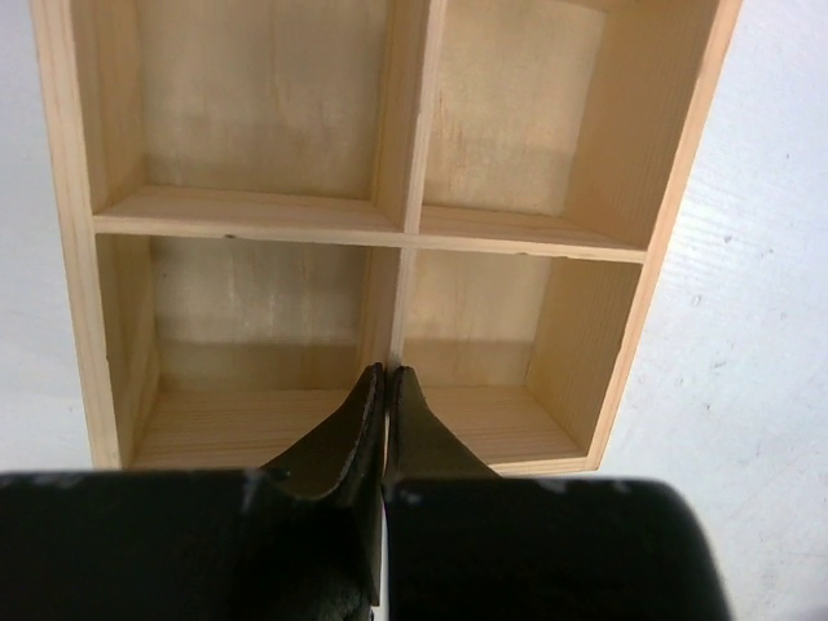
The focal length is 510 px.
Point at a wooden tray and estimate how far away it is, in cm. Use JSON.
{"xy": [312, 190], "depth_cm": 16.1}
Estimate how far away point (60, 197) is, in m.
0.106
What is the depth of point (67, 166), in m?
0.105
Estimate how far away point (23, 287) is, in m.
0.163
